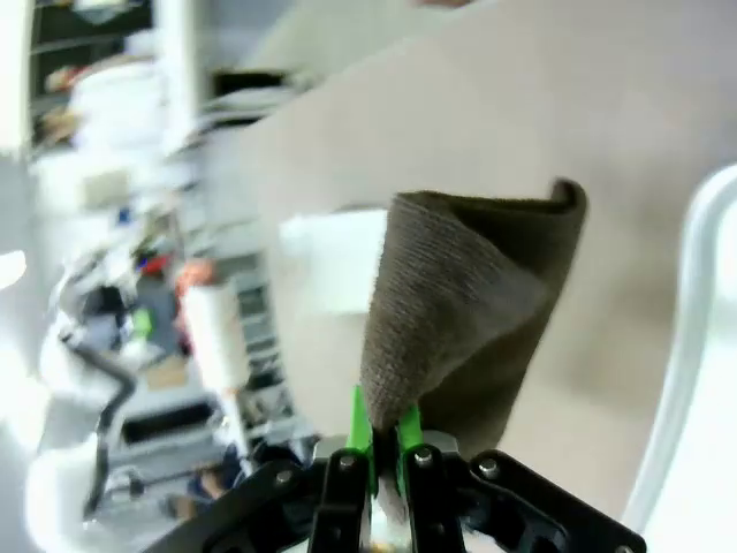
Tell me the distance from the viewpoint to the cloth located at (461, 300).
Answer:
12.1 cm
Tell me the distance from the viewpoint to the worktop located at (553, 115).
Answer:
24.5 cm
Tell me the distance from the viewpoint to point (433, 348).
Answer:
12.3 cm
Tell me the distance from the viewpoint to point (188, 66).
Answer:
119.0 cm
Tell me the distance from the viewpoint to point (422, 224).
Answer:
11.7 cm
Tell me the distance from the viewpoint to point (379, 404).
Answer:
12.6 cm
